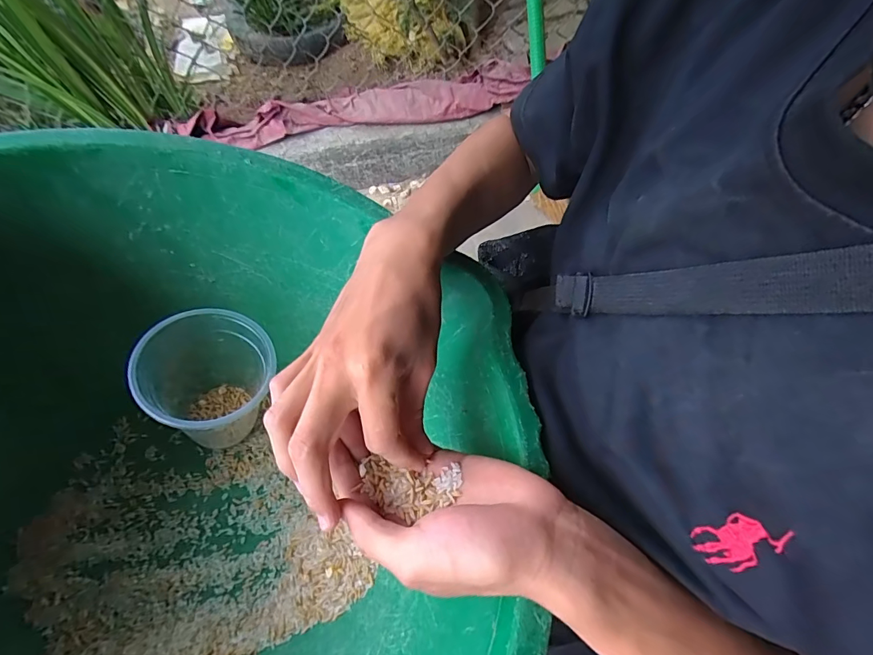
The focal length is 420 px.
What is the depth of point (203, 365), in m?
0.31
